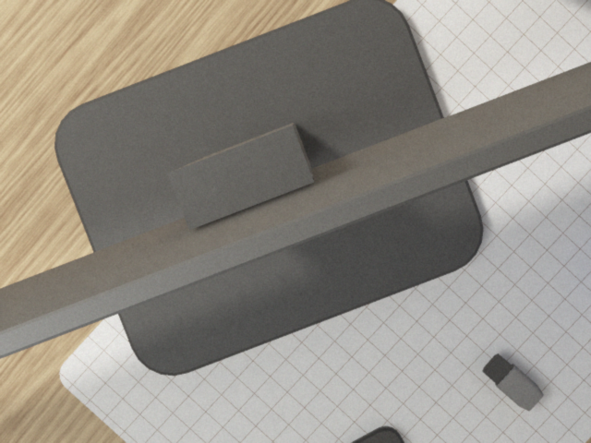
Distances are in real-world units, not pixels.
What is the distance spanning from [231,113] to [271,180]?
0.273 m

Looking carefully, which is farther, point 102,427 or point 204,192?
point 102,427

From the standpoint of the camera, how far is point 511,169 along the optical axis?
91.9 cm

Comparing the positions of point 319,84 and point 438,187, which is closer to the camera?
point 438,187

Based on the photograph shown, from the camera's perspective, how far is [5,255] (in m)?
0.924

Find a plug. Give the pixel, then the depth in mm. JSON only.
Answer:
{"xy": [512, 382], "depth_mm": 913}

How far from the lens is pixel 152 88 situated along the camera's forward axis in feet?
2.973

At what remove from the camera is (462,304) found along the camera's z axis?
3.033 feet

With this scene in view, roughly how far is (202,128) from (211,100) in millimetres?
18

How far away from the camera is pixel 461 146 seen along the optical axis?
525 mm

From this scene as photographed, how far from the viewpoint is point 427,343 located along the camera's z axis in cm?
92.6

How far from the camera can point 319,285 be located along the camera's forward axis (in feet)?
2.998

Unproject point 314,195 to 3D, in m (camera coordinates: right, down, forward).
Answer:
(0.007, -0.010, 0.572)

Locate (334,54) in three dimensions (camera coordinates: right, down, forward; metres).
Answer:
(0.023, -0.097, 0.905)

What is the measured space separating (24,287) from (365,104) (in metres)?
0.259

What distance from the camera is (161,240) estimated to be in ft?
2.233

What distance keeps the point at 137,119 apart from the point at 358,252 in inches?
5.94

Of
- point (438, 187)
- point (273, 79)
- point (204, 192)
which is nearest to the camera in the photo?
point (438, 187)
